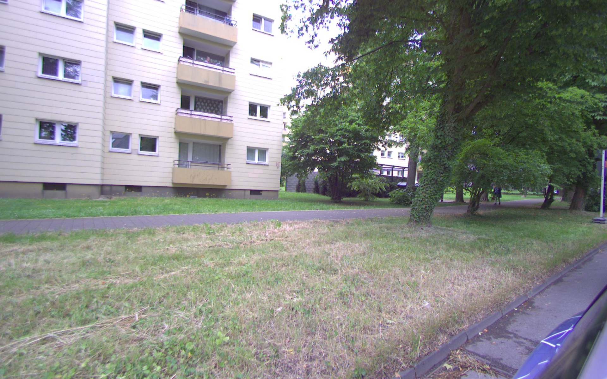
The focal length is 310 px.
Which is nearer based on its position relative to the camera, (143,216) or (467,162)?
(143,216)

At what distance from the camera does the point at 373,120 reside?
10.9 metres

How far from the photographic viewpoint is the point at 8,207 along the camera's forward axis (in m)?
9.99

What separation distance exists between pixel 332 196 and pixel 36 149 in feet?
48.2

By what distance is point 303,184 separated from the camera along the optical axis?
27261mm

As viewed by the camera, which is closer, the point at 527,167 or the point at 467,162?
the point at 527,167

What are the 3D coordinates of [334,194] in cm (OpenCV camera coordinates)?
(221, 51, 1957)

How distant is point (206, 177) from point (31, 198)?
7342mm

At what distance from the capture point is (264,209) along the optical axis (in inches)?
479

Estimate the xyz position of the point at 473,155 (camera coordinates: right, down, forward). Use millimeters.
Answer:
(6388, -1062, 11494)

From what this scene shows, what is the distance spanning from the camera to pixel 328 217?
10311mm

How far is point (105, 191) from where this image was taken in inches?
613

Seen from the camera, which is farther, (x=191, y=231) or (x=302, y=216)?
(x=302, y=216)

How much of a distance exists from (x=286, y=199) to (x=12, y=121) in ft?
41.7

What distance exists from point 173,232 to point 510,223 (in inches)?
435

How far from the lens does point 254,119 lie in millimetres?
19195

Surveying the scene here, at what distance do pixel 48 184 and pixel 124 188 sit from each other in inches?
123

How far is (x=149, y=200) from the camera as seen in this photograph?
14.1 metres

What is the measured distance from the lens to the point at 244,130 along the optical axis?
18872 millimetres

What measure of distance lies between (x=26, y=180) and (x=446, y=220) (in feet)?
54.4

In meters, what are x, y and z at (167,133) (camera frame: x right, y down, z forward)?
(-7.09, -2.70, 16.85)

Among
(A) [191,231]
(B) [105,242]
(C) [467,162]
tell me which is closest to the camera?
(B) [105,242]

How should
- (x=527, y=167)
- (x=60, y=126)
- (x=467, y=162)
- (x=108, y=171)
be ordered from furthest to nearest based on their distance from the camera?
(x=60, y=126)
(x=108, y=171)
(x=467, y=162)
(x=527, y=167)
